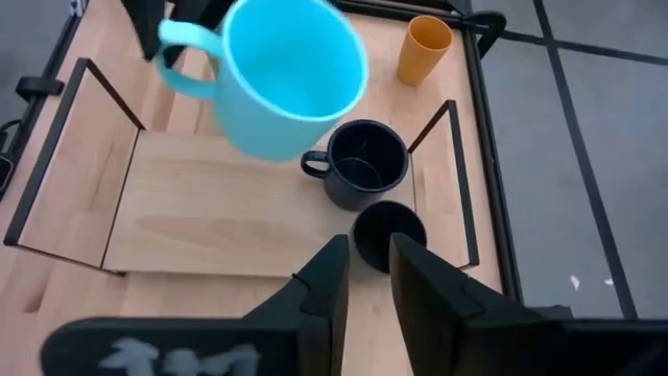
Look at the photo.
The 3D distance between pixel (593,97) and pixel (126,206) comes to 92.6 in.
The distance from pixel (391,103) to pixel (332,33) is 16.7 in.
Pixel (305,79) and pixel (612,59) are 103.2 in apart.
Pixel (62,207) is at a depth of 18.1 in.
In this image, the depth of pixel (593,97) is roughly 75.2 in.
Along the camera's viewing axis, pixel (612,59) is 81.3 in out.
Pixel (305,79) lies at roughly 9.3 in from the camera.
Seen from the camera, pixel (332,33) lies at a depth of 8.3 in.
